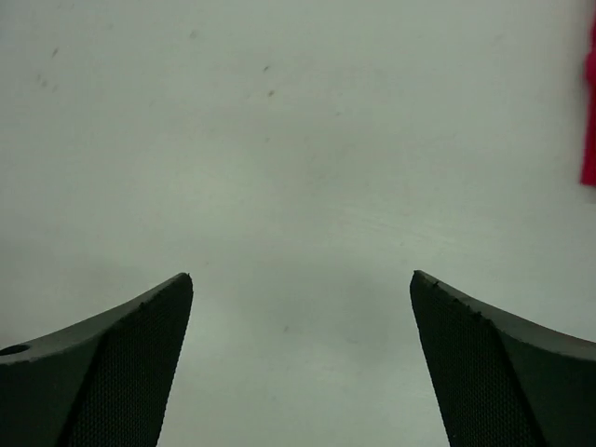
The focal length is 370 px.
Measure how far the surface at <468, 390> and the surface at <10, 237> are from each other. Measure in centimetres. Taking depth into account, the surface at <468, 390> and the surface at <10, 237> are 47.7 centimeters apart.
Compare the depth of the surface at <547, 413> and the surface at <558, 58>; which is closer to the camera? In the depth comparison of the surface at <547, 413> and the surface at <558, 58>, the closer one is the surface at <547, 413>.
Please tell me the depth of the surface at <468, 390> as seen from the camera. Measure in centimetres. The camera's distance to the surface at <468, 390> comes out to 9.9 centimeters.
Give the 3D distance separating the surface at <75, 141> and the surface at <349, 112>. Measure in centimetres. Measured point to point, the surface at <75, 141> and the surface at <349, 112> are 29.6 centimeters apart.
